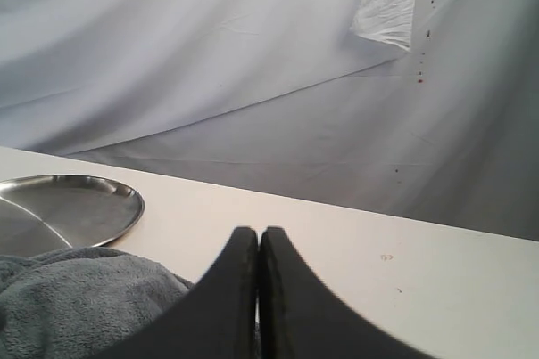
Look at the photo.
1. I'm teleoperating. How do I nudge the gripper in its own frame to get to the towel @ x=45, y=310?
13.6 cm to the left, 12.2 cm down, 13.9 cm forward.
